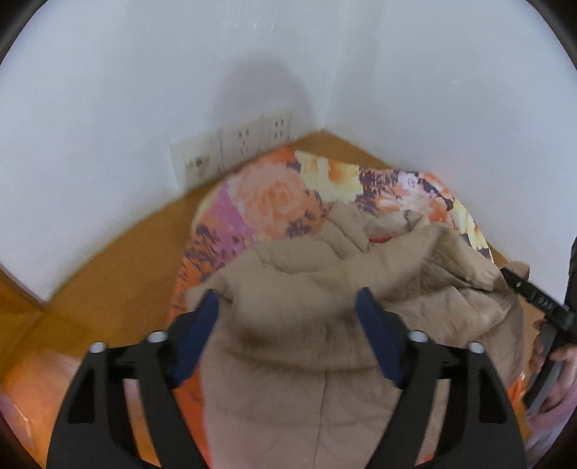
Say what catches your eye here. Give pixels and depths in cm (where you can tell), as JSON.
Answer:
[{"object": "floral blanket", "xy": [267, 195], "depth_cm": 32.0}, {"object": "quilted jacket", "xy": [324, 325]}, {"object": "beige padded jacket", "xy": [317, 289]}, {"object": "wooden floor", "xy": [119, 253], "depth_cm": 28.0}, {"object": "blurred wall", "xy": [108, 144], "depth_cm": 20.3}]

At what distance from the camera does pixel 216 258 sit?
27.2cm

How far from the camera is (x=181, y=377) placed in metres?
0.06

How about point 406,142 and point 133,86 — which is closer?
point 133,86

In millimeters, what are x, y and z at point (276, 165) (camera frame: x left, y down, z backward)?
(16, -124, -363)

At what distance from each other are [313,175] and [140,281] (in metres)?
0.32

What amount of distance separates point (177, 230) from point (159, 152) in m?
0.13

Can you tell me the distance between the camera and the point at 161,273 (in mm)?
271

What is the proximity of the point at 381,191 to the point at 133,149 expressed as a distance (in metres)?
0.41

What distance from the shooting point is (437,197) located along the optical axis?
37.2 centimetres

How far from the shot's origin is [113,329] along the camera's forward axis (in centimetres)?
21.2

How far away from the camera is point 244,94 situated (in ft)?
1.05

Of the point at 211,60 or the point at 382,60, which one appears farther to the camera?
the point at 382,60

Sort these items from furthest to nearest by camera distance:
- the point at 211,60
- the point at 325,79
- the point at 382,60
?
the point at 325,79 → the point at 382,60 → the point at 211,60

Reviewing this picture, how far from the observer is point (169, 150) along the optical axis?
288 millimetres

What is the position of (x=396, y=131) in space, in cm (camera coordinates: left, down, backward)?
(-25.8, -25.0, -42.9)

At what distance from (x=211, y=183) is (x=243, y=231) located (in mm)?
149

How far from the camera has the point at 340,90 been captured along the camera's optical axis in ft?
1.48
